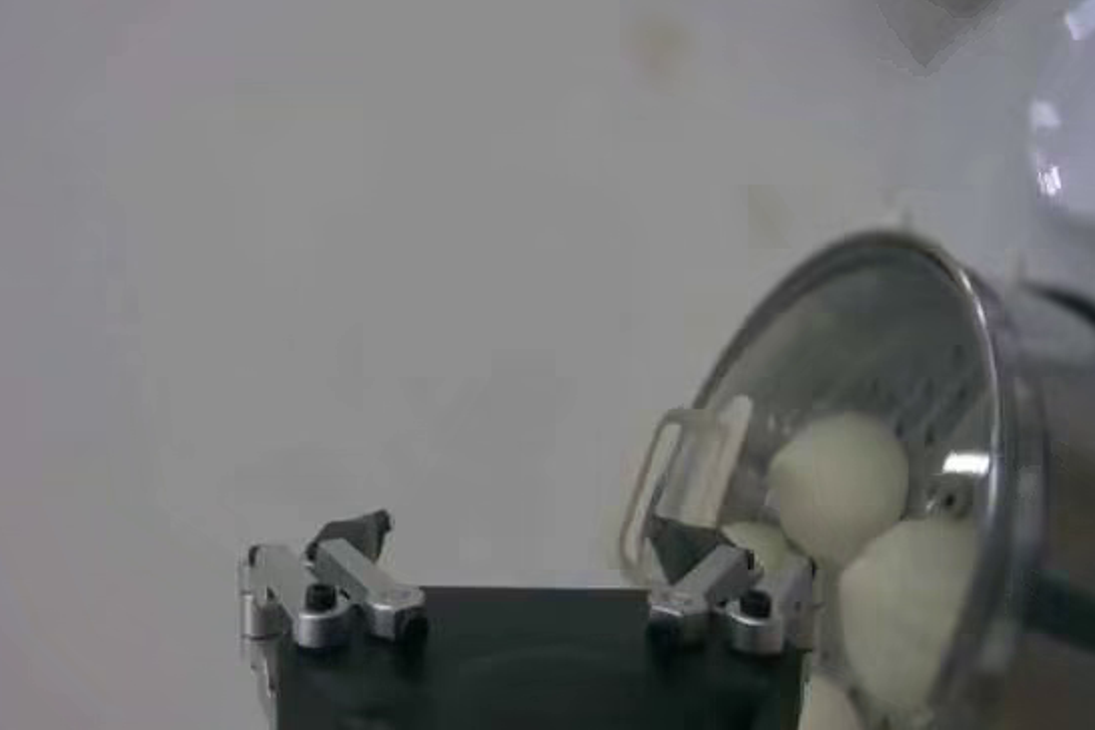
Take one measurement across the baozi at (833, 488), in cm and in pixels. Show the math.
Actual size ≈ 8.0 cm
Opposite edges: (784, 530), (893, 438)
Size in the image = √((893 − 784)² + (530 − 438)²) = 143 px
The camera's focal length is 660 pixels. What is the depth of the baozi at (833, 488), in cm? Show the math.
Depth = focal length × actual size ÷ size in the image = 660 × 8.0 ÷ 143 = 36.9 cm
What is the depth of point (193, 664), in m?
0.567
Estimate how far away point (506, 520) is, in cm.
60.8
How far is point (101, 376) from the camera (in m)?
0.606
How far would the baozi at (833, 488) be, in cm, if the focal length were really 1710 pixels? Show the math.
Depth = focal length × actual size ÷ size in the image = 1710 × 8.0 ÷ 143 = 95.7 cm
